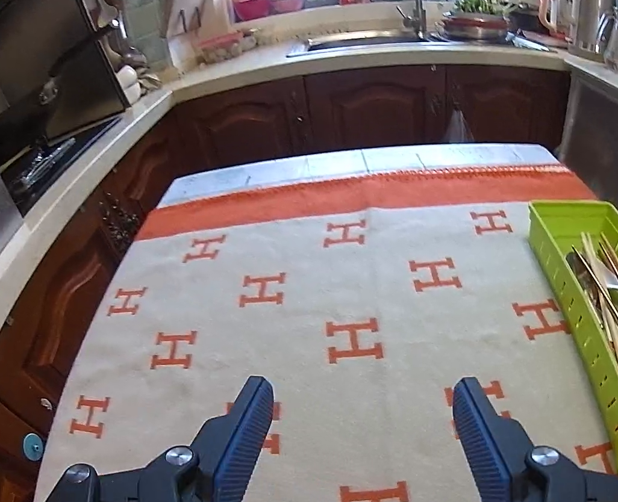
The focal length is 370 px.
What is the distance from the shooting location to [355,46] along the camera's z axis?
39.06 inches

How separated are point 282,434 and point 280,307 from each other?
13.2 centimetres

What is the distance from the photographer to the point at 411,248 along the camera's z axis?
389mm

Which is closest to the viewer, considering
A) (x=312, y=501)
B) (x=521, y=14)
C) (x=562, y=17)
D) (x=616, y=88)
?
(x=312, y=501)

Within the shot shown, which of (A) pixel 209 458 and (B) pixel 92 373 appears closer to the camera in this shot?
(A) pixel 209 458

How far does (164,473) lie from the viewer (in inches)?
2.69

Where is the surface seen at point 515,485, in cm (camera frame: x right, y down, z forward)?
(4.4, 5.2, 6.0)

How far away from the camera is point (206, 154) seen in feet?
3.305

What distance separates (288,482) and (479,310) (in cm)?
22.1

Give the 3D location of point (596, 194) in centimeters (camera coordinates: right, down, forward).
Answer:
(73.2, -16.7, 74.0)

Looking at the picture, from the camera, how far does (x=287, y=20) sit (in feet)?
4.088

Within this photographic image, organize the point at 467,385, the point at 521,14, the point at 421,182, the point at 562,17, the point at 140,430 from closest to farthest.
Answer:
the point at 467,385, the point at 140,430, the point at 421,182, the point at 562,17, the point at 521,14

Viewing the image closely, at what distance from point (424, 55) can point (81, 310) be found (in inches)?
36.66

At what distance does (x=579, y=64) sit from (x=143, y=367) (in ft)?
3.791

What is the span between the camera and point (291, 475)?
229mm

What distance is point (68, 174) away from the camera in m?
0.559

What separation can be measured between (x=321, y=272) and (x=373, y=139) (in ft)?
2.288

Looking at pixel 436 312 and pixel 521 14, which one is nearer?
pixel 436 312

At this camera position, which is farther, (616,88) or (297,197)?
(616,88)

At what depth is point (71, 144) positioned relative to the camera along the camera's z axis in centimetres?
71.3

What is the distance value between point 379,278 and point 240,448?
292mm

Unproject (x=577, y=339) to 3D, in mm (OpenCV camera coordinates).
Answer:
(230, 74, 252)

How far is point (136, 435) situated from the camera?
0.271 meters
